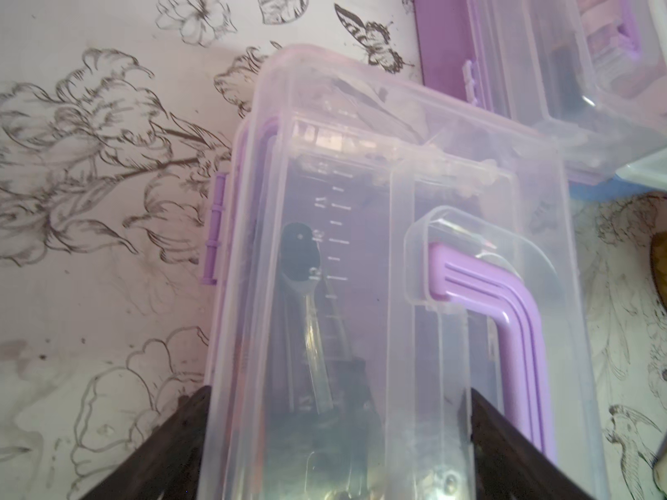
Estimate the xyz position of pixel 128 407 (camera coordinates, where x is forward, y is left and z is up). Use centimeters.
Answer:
(15.9, 11.3, -8.2)

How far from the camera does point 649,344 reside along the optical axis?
1.216 feet

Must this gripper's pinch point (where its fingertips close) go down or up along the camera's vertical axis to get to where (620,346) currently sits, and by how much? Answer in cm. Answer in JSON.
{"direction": "down", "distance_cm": 6.4}

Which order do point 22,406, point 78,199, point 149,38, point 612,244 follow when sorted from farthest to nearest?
point 612,244 > point 149,38 > point 78,199 > point 22,406

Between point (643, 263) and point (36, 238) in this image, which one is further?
point (643, 263)

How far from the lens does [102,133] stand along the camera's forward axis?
0.578ft

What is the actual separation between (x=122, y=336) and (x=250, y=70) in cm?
19.5

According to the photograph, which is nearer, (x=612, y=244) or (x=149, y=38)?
(x=149, y=38)

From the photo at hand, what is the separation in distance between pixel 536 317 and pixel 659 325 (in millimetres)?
481

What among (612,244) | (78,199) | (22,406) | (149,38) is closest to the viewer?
(22,406)

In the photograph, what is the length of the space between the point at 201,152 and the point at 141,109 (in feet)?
0.14

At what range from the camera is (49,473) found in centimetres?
14.3

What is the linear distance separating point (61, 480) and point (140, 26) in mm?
259

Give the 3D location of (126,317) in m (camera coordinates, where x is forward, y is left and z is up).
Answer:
(0.166, 0.120, -0.037)

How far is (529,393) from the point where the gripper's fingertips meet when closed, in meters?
0.07

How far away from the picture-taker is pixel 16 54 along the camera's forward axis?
16.6 cm

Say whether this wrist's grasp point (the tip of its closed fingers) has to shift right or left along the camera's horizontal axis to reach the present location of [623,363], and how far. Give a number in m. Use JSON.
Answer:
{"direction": "right", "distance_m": 0.356}

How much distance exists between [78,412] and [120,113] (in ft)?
0.54

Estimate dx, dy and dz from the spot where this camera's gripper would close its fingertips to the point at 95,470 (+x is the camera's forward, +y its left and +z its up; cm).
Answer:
(5.3, 12.5, -5.9)

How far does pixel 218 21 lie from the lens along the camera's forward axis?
8.52 inches

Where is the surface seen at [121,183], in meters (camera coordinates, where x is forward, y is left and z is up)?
(0.176, 0.131, 0.039)

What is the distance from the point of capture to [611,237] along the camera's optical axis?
382mm

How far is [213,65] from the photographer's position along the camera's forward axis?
0.21 metres

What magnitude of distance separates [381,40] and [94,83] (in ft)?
0.80

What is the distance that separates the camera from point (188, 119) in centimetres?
19.6

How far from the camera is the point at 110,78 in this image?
182 millimetres

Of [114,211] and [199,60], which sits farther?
[199,60]
